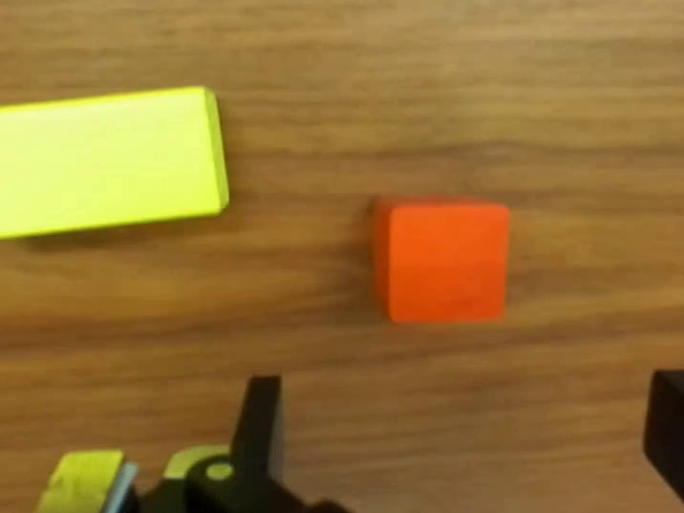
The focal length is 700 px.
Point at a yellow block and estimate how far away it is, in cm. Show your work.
Position in the image: (60, 166)
Endpoints: (76, 100), (90, 227)
Apparent size = √((90 − 76)² + (227 − 100)²) = 128 px
Physical size ≈ 2.9 cm
Depth = focal length × physical size ÷ apparent size = 700 × 2.9 ÷ 128 = 15.9 cm
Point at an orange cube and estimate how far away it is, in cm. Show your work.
Position in the image: (438, 235)
Endpoints: (440, 198), (440, 320)
Apparent size = 320 − 198 = 122 px
Physical size ≈ 3.0 cm
Depth = focal length × physical size ÷ apparent size = 700 × 3.0 ÷ 122 = 17.2 cm
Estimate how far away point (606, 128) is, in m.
0.203
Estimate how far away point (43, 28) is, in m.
0.185
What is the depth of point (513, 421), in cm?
22.7
